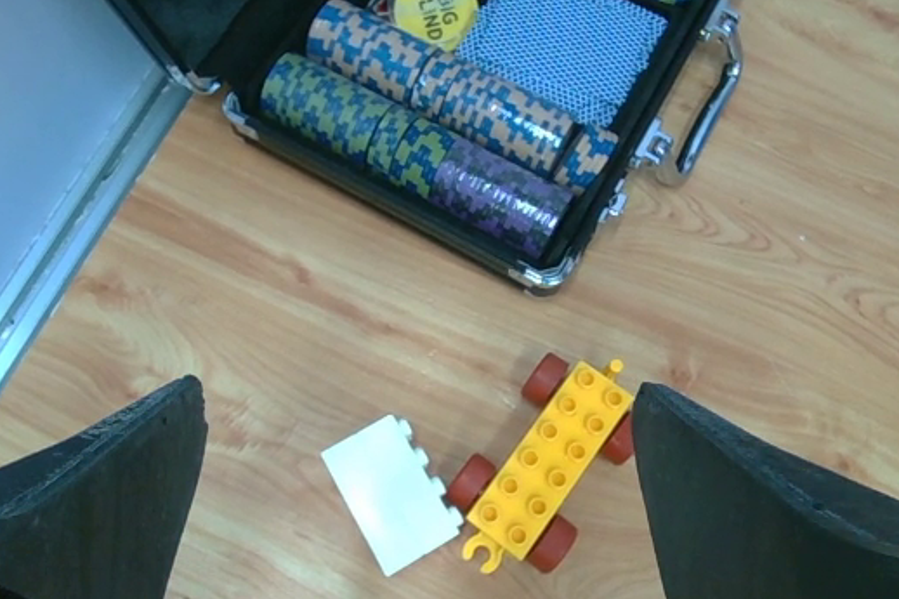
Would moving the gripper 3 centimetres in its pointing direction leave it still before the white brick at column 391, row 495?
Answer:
yes
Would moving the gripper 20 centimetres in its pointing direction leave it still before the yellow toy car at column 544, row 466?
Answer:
no
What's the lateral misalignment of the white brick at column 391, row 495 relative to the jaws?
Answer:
1.4 centimetres left
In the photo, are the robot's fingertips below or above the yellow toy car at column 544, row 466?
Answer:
above
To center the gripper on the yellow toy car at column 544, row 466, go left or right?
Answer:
right
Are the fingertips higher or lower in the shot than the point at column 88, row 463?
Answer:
higher
